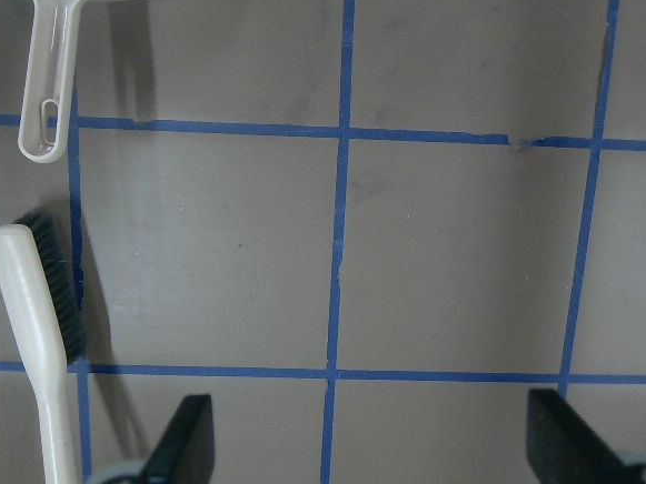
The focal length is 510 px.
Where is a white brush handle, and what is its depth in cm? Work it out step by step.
Location: (10, 242)
Endpoints: (21, 359), (63, 348)
Span in pixels = √((63 − 21)² + (359 − 348)²) = 43 px
Physical span ≈ 3.5 cm
Depth = focal length × physical span ÷ span in pixels = 510 × 3.5 ÷ 43 = 41.5 cm
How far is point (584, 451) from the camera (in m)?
0.11
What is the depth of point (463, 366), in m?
0.52
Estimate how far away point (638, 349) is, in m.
0.52
